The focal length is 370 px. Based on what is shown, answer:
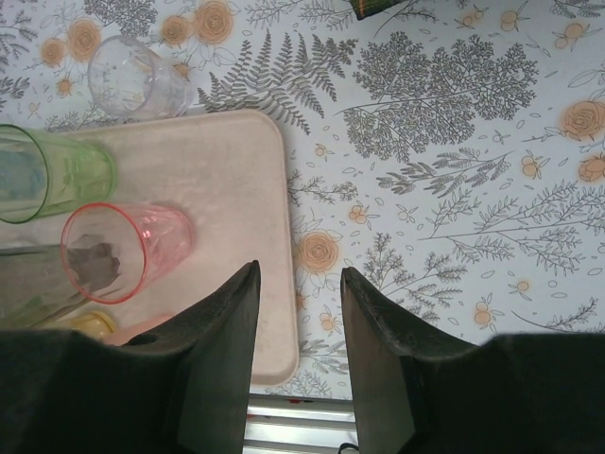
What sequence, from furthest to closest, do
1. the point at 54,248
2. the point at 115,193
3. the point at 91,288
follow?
the point at 115,193
the point at 54,248
the point at 91,288

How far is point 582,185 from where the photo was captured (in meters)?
0.293

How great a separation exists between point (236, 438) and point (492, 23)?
33.8cm

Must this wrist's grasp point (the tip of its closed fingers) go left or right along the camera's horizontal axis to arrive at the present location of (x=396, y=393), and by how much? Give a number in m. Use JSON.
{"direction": "right", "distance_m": 0.017}

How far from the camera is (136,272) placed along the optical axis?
1.220 ft

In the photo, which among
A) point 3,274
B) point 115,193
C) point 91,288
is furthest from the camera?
point 115,193

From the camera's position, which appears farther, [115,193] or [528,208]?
[115,193]

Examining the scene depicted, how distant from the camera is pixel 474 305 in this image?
0.325 meters

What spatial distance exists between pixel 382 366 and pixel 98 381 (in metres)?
0.049

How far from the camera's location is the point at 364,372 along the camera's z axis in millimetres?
91

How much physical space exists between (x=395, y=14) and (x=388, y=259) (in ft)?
0.688

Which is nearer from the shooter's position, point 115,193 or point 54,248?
point 54,248

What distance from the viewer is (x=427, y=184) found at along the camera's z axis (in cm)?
32.1

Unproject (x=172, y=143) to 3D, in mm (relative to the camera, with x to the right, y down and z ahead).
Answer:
(-131, -82, 369)

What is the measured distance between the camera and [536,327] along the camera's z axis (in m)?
0.314

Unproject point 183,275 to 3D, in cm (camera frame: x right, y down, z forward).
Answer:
(-12.5, 5.2, 38.6)

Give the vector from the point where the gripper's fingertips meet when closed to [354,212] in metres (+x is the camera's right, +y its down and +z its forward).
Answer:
(0.048, -0.031, 0.190)

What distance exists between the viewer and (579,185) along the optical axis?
0.965ft

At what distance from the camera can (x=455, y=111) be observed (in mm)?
308

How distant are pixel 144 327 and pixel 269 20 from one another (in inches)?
12.77

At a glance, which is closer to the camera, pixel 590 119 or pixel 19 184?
pixel 590 119

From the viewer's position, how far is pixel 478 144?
30.7 cm

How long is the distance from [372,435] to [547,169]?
295mm

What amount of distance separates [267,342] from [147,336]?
31.0cm

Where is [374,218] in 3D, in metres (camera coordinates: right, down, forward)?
(0.063, -0.007, 0.335)

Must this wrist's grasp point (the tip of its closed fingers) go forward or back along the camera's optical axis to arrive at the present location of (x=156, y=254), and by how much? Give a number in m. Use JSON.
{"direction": "forward", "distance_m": 0.162}

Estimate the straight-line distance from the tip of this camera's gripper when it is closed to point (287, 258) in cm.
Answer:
20.7
